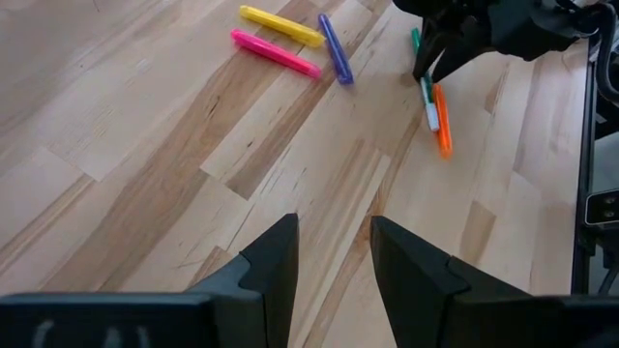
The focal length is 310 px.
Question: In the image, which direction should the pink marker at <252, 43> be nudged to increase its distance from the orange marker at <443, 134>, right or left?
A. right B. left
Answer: B

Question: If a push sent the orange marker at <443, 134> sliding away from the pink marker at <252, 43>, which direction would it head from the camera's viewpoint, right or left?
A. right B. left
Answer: A

